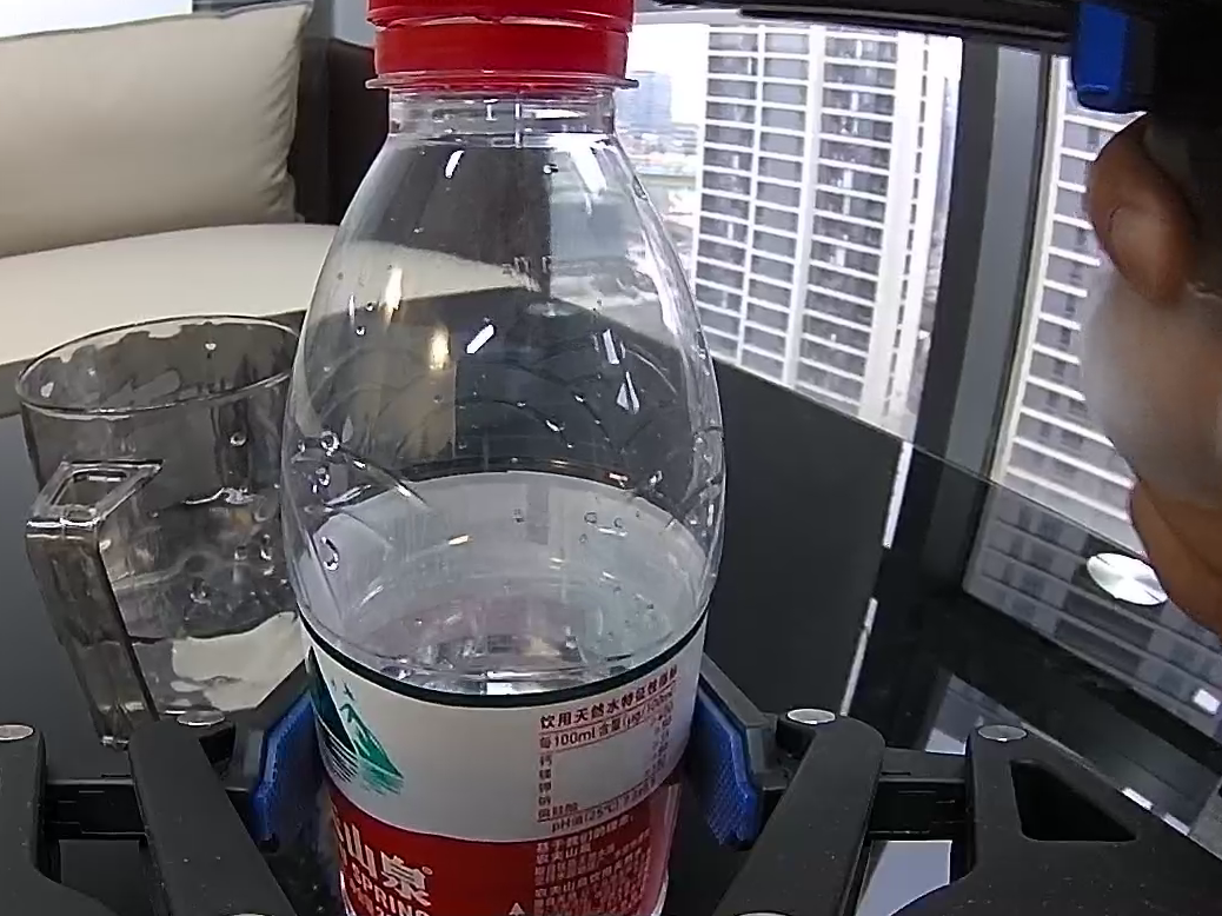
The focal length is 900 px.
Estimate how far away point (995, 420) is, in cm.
138.3
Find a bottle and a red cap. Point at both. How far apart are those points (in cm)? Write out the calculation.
Bottle: at (500, 440), depth ≈ 9.8 cm
Red cap: at (513, 21), depth ≈ 9.1 cm
Gap across the image ≈ 4.7 cm
Depth gap = 9.8 - 9.1 = 0.7 cm
Distance = √(gap across the image² + depth gap²) = √(4.7² + 0.7²) = 4.8 cm
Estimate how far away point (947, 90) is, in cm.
117.6
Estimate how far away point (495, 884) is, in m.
0.116
